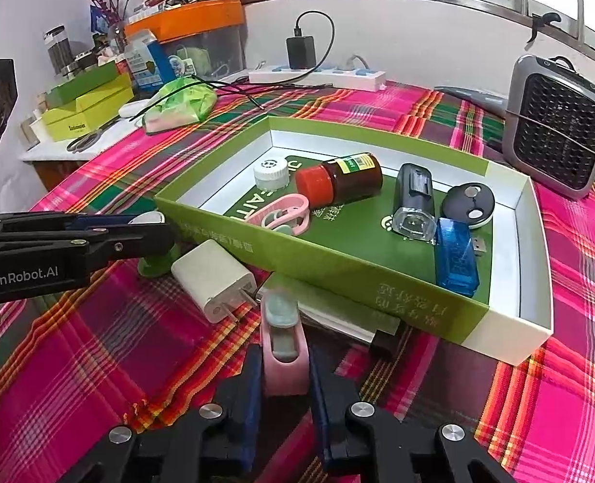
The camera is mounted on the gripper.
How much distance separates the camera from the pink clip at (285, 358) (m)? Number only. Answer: 0.110
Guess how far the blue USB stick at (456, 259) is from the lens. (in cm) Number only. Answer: 14.9
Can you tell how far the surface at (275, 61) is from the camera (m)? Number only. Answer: 0.682
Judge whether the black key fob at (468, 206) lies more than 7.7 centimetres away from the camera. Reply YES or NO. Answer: YES
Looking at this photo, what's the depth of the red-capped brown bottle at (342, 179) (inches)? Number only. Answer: 7.6
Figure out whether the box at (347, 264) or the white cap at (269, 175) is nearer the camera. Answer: box
